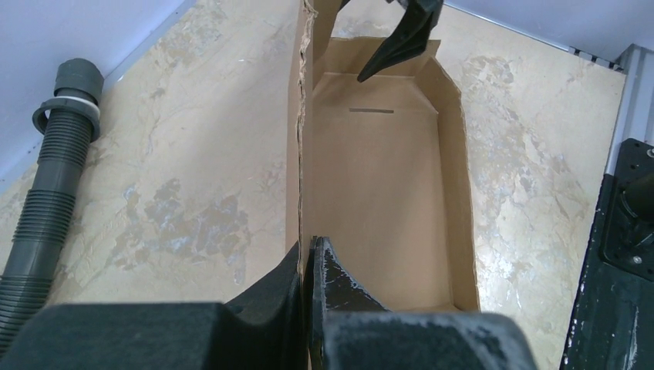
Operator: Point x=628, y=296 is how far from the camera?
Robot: The distance from the camera to point x=628, y=296 is 39.9cm.
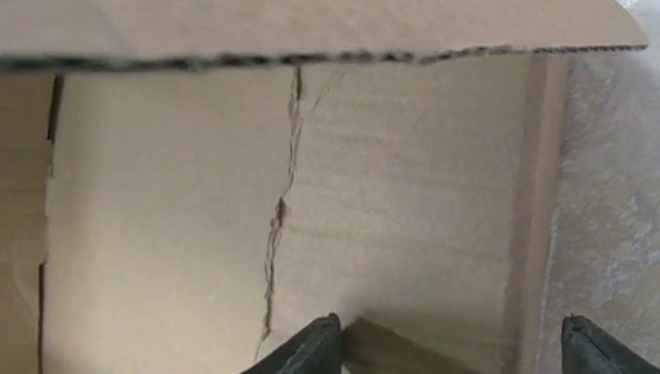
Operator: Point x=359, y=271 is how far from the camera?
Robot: The distance from the camera to point x=359, y=271 is 21.1cm.
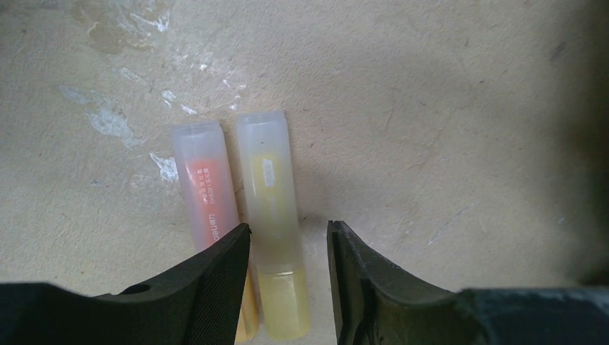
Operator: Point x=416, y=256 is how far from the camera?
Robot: The distance from the camera to point x=416, y=256 is 17.3cm.
